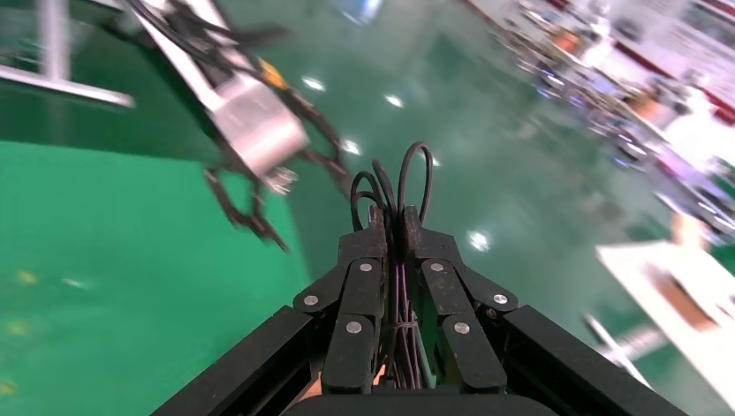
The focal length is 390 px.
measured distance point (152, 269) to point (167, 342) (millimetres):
96
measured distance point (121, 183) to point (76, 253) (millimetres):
125
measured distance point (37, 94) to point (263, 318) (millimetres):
468
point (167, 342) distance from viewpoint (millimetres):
418
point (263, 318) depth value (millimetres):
492
